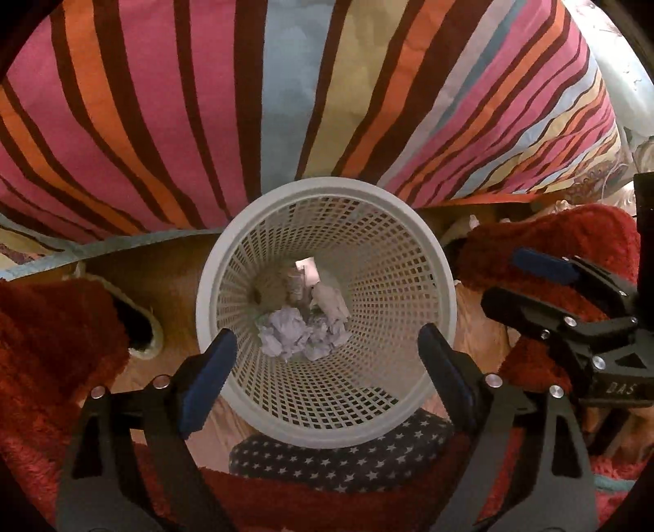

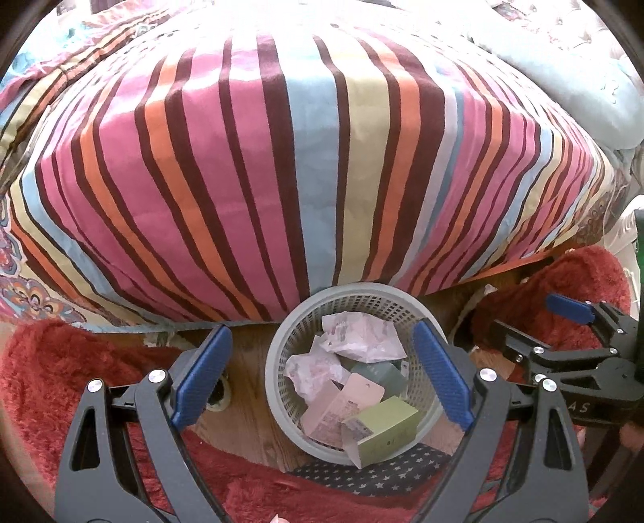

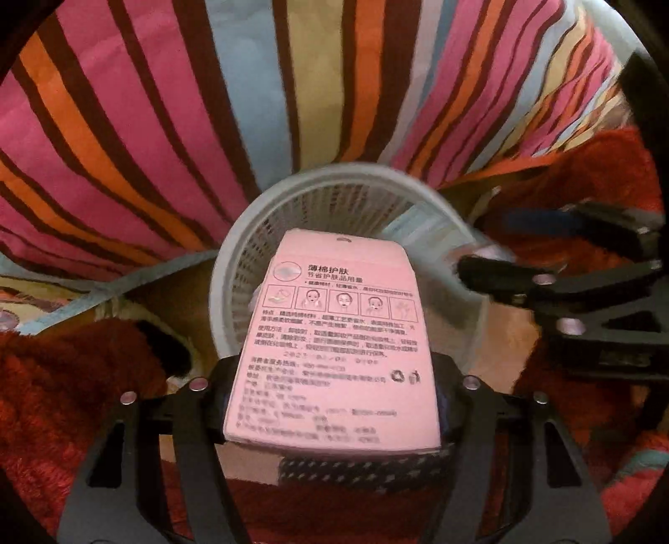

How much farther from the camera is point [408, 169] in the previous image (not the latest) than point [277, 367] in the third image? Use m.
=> 0.116 metres
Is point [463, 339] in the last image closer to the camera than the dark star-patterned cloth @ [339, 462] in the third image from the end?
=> No
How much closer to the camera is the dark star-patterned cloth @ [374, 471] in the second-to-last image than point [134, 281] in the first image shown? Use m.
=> 0.113 metres
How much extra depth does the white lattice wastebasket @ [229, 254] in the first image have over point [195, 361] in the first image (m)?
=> 0.109 metres
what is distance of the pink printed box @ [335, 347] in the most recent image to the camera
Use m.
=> 0.074 metres
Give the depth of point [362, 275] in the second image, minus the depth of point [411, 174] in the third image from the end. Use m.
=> 0.058 metres
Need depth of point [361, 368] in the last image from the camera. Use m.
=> 0.070 metres
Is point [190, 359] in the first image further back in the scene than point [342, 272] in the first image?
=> No
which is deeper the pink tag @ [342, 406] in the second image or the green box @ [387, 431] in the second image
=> The pink tag
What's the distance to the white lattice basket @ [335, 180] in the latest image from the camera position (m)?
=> 0.216 metres
